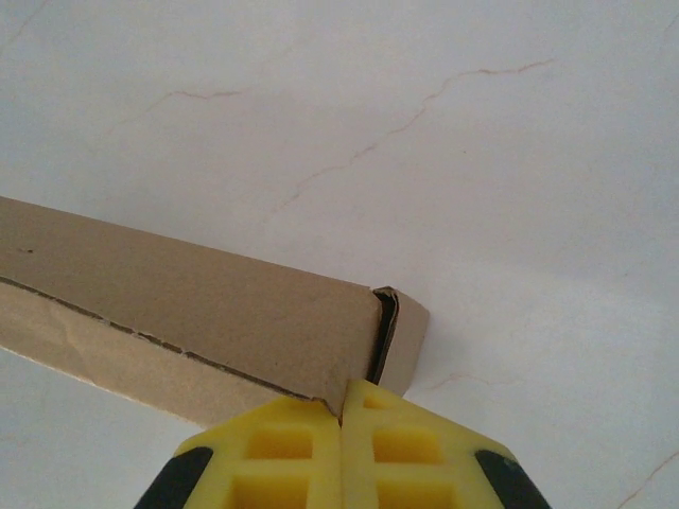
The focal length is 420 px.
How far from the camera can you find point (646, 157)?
25.5 centimetres

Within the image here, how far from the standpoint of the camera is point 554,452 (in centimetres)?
23.1

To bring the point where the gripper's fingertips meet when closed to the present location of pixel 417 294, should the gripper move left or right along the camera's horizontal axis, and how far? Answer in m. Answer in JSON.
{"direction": "right", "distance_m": 0.050}

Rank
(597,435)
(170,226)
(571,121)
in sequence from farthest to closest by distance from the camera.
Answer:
(170,226) > (571,121) > (597,435)

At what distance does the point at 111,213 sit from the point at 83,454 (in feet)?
0.60

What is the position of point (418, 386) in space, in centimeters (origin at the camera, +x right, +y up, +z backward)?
(5.0, -8.1, -25.6)

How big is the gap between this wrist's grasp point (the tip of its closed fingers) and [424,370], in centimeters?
17.6

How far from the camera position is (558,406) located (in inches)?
9.27

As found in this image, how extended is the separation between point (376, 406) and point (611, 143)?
0.871ft

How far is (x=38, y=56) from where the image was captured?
411 mm

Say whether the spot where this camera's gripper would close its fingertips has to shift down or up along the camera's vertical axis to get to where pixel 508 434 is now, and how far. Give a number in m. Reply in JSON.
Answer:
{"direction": "down", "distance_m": 0.070}

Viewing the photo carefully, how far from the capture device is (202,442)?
6.5cm

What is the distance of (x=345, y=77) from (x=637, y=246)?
9.01 inches

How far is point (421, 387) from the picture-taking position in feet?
0.84

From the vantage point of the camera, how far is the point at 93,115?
0.38 m

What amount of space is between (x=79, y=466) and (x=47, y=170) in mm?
253

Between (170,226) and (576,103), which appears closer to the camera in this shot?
(576,103)

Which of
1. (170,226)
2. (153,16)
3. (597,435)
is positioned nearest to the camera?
(597,435)

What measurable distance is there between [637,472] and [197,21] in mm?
457

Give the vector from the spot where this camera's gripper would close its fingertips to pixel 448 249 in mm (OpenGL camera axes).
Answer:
(71, 37, -177)

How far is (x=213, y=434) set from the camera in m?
0.07

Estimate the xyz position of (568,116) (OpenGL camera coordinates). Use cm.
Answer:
(15.2, 9.1, -27.2)

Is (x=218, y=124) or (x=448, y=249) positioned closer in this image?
(x=448, y=249)

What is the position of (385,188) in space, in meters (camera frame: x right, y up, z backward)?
(0.034, 0.046, -0.291)

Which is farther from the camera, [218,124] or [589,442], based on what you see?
[218,124]

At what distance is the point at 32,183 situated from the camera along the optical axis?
0.37m

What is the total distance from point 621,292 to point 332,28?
28.1cm
